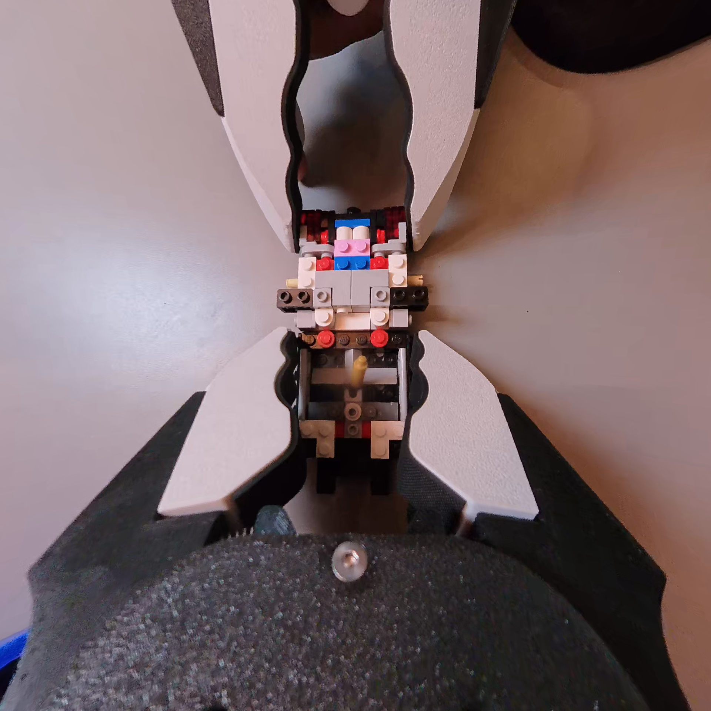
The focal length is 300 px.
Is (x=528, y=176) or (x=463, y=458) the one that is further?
(x=528, y=176)

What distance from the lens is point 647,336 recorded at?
5.46 inches

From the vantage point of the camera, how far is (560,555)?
0.054m

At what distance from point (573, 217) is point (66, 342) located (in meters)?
0.270

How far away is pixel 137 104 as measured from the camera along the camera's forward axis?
0.174 meters

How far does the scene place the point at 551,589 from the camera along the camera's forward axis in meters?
0.046

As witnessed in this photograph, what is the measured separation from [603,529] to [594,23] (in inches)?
8.73

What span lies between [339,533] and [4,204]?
261 millimetres

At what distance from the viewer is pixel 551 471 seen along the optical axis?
6.8 centimetres

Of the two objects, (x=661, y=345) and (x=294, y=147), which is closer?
(x=294, y=147)

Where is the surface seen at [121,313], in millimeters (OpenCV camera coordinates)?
(-125, -22, 159)

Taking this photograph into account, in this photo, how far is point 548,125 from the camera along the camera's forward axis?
0.155 meters

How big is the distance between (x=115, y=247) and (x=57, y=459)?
0.374 feet

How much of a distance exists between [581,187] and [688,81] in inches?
3.09

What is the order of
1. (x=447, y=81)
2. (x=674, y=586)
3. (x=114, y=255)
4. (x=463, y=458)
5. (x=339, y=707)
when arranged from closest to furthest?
(x=339, y=707) → (x=463, y=458) → (x=447, y=81) → (x=674, y=586) → (x=114, y=255)

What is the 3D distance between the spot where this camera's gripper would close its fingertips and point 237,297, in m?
0.065

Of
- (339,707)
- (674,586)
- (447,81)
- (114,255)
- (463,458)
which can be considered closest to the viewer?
(339,707)

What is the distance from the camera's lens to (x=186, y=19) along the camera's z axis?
0.092 m

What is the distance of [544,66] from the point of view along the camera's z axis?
0.521 ft

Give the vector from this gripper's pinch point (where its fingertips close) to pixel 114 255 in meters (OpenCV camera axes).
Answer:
(-0.131, -0.045, 0.020)

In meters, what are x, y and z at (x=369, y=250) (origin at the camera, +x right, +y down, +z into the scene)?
(0.007, -0.048, 0.137)

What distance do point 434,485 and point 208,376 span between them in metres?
0.127

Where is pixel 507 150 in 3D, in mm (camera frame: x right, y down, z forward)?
(79, -106, 155)

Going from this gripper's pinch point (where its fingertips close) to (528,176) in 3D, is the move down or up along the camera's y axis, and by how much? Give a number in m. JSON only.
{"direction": "up", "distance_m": 0.082}

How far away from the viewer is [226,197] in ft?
0.536

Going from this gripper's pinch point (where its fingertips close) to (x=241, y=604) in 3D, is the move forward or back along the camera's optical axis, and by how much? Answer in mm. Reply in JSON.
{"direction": "back", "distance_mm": 100}

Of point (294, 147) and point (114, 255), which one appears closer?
point (294, 147)
